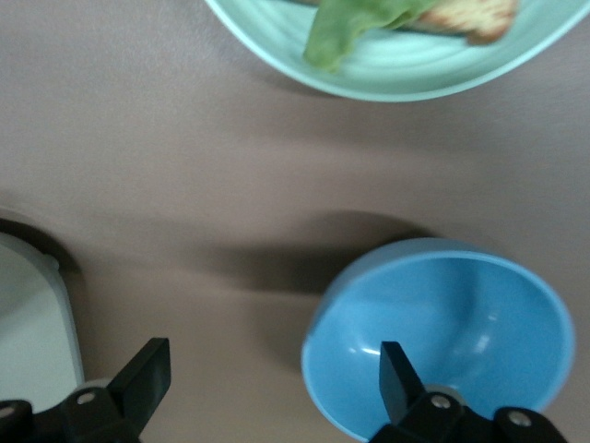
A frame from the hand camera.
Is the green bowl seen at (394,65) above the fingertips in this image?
yes
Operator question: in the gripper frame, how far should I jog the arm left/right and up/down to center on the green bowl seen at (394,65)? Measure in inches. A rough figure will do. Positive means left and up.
[-2, 5]
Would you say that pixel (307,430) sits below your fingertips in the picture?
yes
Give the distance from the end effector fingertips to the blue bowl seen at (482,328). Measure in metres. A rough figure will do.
0.14
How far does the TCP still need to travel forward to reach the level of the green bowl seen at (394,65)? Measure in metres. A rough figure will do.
0.02
